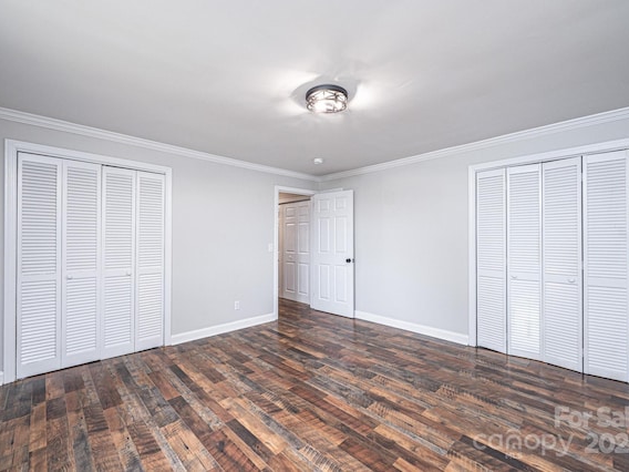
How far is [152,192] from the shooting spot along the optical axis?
3.67 meters

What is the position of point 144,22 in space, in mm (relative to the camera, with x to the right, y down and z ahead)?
(-900, -1129, 1620)

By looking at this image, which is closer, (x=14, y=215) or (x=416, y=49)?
(x=416, y=49)

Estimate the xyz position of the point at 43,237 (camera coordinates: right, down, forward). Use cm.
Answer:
(-263, 2, 297)

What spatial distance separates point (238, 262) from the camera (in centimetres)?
450

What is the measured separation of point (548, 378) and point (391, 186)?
2891 mm

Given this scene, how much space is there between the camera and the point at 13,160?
111 inches

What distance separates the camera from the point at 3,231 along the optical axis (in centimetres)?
276

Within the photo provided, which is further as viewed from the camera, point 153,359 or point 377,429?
point 153,359

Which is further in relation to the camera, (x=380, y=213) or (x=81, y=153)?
(x=380, y=213)

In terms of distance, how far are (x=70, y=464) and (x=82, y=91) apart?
2555 millimetres

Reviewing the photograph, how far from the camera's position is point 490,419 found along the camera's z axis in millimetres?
2216

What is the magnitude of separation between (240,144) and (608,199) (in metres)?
3.84

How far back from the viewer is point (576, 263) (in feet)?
10.0

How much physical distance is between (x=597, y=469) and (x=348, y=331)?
279 centimetres

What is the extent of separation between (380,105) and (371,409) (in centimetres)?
247

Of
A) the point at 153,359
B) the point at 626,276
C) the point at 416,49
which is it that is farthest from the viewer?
the point at 153,359

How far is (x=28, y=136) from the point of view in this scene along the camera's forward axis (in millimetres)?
2894

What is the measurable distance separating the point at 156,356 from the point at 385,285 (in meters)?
3.16

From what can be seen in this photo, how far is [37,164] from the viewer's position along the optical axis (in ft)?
9.66

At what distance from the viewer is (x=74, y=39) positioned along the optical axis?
1.75 m

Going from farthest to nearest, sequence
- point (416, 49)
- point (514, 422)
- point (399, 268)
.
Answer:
point (399, 268), point (514, 422), point (416, 49)

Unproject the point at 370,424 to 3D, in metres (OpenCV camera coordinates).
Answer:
(0.39, 1.33, 2.15)
